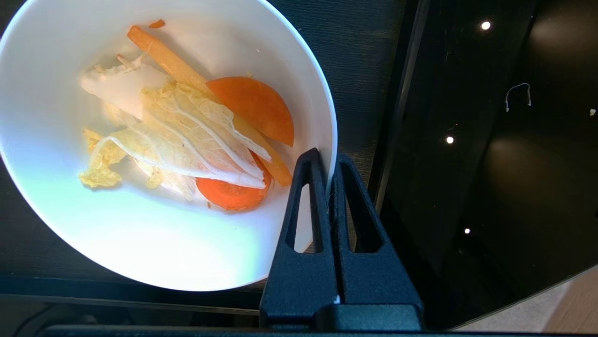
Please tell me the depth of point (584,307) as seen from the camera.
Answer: Roughly 79.5 centimeters.
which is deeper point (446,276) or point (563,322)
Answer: Point (563,322).
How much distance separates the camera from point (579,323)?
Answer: Roughly 82.2 centimeters.
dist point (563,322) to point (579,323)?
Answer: Roughly 4.1 centimeters.
